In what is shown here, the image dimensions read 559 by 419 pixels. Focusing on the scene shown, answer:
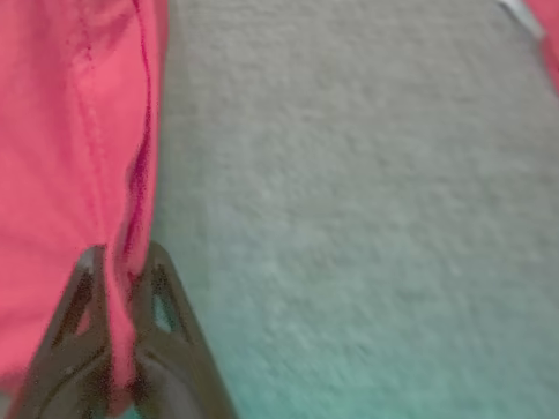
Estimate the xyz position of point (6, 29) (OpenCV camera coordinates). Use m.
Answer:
(-0.058, -0.040, 0.115)

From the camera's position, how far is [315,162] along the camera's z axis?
12.2 centimetres

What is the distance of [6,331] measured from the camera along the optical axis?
8.9 cm

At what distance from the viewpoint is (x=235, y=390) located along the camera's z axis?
0.097 metres

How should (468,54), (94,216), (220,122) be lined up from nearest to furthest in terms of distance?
1. (94,216)
2. (220,122)
3. (468,54)

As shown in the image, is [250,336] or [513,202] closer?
[250,336]

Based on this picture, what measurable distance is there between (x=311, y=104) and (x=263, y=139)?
14 millimetres

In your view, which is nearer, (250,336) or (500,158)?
(250,336)

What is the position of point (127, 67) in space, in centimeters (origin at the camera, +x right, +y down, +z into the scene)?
(-3.1, -3.0, 11.5)

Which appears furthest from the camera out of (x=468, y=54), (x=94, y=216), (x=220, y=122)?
(x=468, y=54)

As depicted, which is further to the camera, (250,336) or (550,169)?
(550,169)

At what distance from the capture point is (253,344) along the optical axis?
4.00 inches

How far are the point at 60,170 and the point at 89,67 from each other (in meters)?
0.025

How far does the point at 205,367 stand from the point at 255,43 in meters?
0.086

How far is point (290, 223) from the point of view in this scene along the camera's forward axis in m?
0.114

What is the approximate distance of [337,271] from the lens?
0.111 metres

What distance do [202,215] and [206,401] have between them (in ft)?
0.160

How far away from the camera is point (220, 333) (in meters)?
0.101

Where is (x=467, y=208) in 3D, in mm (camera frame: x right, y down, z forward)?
(34, 0, 123)

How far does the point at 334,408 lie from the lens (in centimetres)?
10.0

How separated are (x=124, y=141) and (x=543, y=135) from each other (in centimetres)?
8.6

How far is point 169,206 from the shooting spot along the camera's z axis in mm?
111

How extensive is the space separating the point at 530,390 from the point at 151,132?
7.9 centimetres
